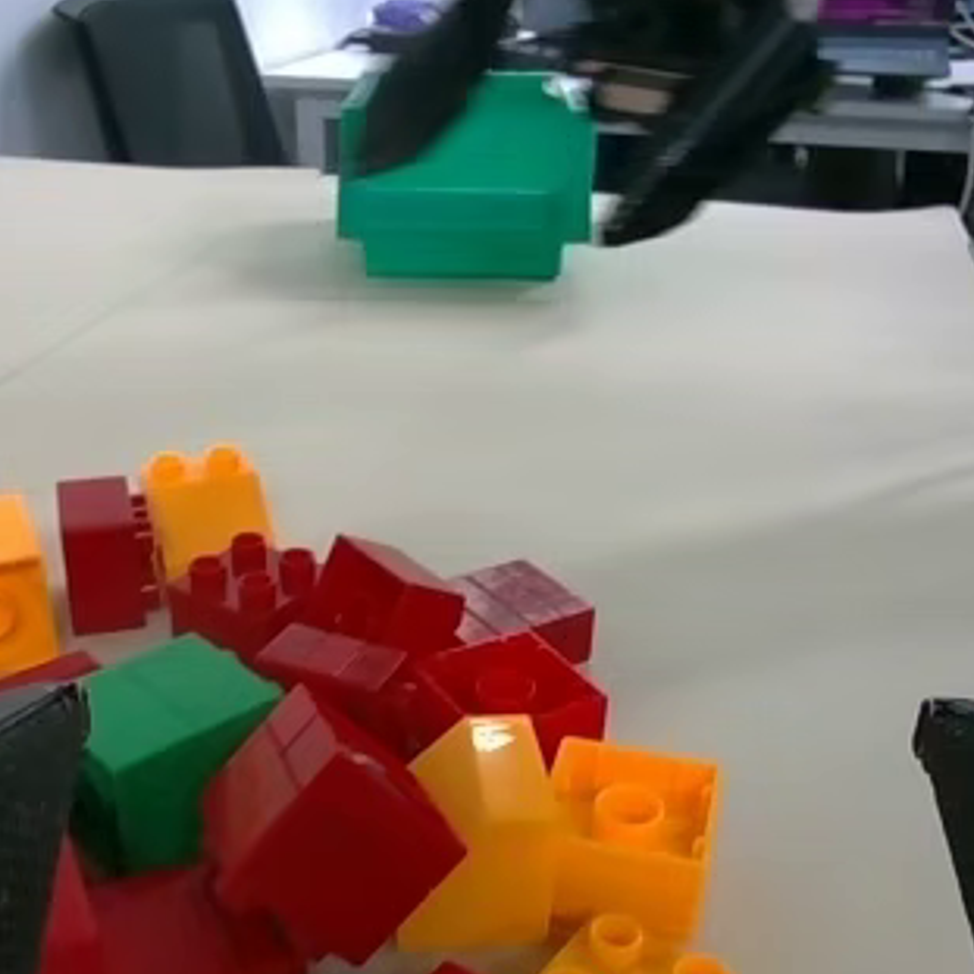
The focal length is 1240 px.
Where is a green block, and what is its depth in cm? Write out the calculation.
Position in the image: (176, 706)
Endpoints: (94, 857), (205, 643)
Apparent span = sqrt((205 - 94)**2 + (857 - 643)**2) = 241 px
Real span ~ 4.6 cm
Distance = focal length * real span / apparent span = 1240 * 4.6 / 241 = 23.7 cm
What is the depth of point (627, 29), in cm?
29.5
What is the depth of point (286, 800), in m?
0.19
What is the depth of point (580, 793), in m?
0.23
